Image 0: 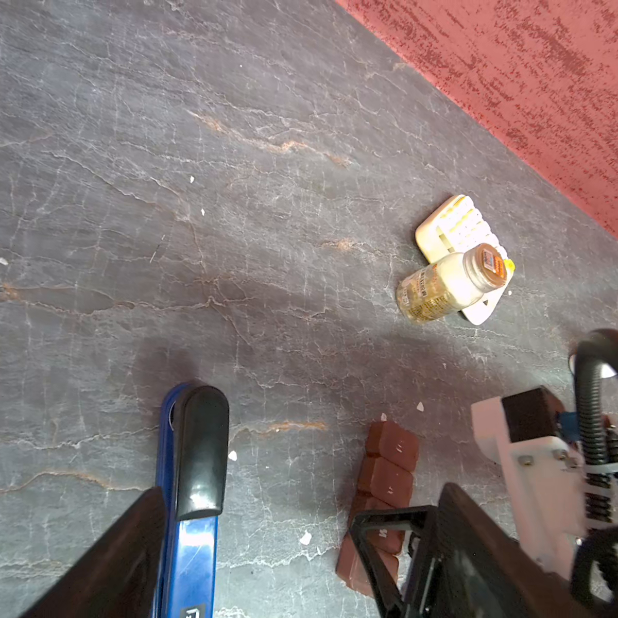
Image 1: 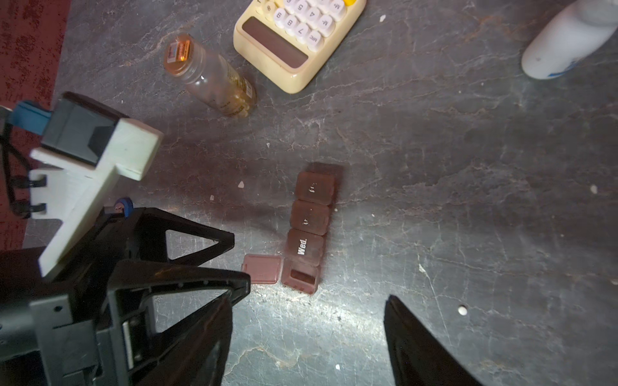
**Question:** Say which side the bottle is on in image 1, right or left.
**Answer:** left

